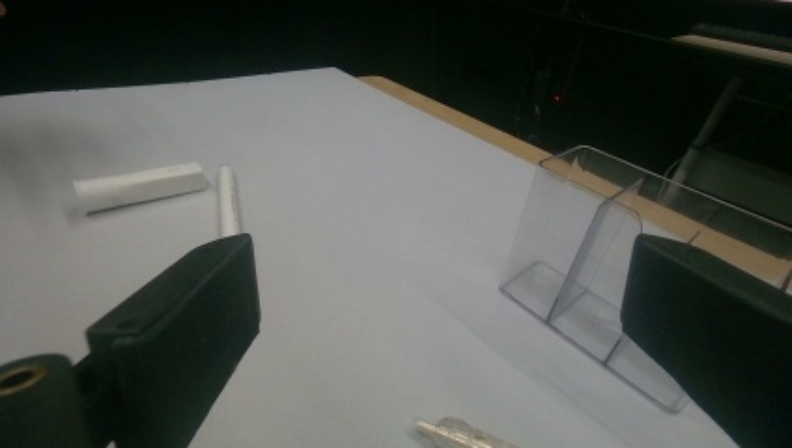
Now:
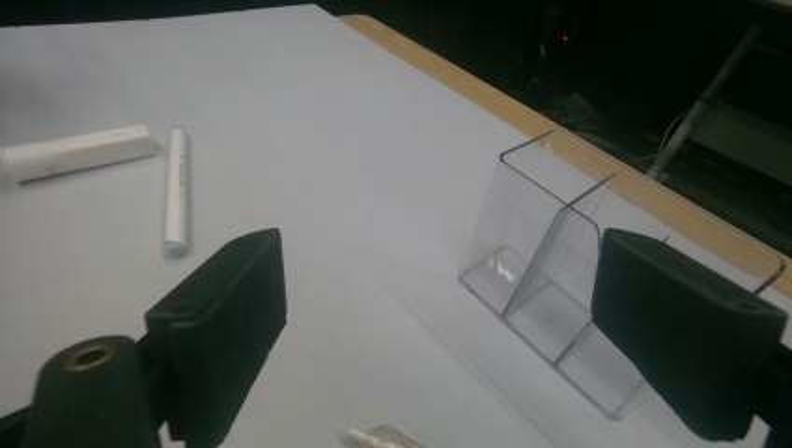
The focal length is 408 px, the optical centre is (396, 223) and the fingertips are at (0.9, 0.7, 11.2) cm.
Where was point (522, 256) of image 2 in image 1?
[556, 269]
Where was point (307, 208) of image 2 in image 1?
[347, 231]
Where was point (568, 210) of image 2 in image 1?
[609, 204]
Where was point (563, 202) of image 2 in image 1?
[604, 197]
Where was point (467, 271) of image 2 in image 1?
[507, 283]
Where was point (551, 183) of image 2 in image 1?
[589, 185]
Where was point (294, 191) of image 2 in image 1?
[334, 217]
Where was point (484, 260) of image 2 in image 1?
[522, 273]
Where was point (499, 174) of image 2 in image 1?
[539, 179]
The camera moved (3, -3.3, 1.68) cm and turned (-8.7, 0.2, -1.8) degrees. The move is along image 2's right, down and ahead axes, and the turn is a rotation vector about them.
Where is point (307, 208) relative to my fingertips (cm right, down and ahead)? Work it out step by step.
Same point in image 1: (347, 231)
Lens distortion: small
Corrected for the turn = (347, 231) rotated by (8.7, -0.2, 1.8) degrees = (346, 167)
Disparity in y = 167 - 208 = -41 px
Pixels from centre = 167 - 223 = -56 px
Depth = (focal length * move down - pixels from centre * move ahead) / disparity = (408 * (-3.3) - (-56) * 1.68) / (-41) = (-1346.4 - (-94.08)) / (-41) = -1252.32 / (-41) = 30.5 cm
Right of the camera = (x - centre x) * depth / focal length = (307 - 396) * 30.5 / 408 = -6.7 cm
Down from the camera = (y - centre y) * depth / focal length = (208 - 223) * 30.5 / 408 = -1.1 cm
From the fingertips = (right, down, depth) - fingertips = (-6.7, -1.1, 30.5) - (0.9, 0.7, 11.2) = (-7.6, -1.8, 19.3) cm
Between the fingers? no
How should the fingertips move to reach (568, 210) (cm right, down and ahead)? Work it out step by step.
Same point in image 1: (609, 204)
Lens distortion: small
Corrected for the turn = (609, 204) rotated by (8.7, -0.2, 1.8) degrees = (612, 148)
Disparity in y = 148 - 210 = -62 px
Pixels from centre = 148 - 223 = -75 px
Depth = (focal length * move down - pixels from centre * move ahead) / disparity = (408 * (-3.3) - (-75) * 1.68) / (-62) = (-1346.4 - (-126)) / (-62) = -1220.4 / (-62) = 19.7 cm
Right of the camera = (x - centre x) * depth / focal length = (568 - 396) * 19.7 / 408 = 8.3 cm
Down from the camera = (y - centre y) * depth / focal length = (210 - 223) * 19.7 / 408 = -0.6 cm
From the fingertips = (right, down, depth) - fingertips = (8.3, -0.6, 19.7) - (0.9, 0.7, 11.2) = (7.4, -1.3, 8.5) cm
Between the fingers? no
